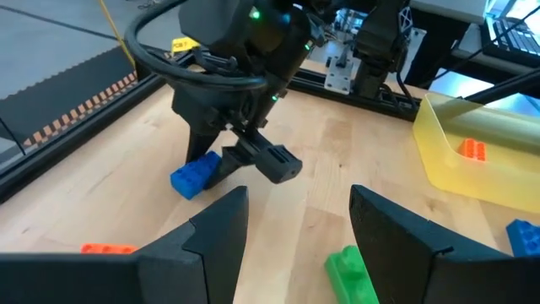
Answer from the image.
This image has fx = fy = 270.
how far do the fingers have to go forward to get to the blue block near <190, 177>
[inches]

About 7.4 inches

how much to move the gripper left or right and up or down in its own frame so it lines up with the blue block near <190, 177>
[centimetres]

Left 10.5 centimetres; down 7.6 centimetres

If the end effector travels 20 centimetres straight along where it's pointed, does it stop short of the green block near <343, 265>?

No

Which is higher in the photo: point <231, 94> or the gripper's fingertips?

Point <231, 94>

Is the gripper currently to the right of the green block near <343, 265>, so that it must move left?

No

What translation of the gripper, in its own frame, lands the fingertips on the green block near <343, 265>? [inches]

Right 2.1 inches; down 4.9 inches; forward 4.0 inches

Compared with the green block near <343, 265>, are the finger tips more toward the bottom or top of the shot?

Top

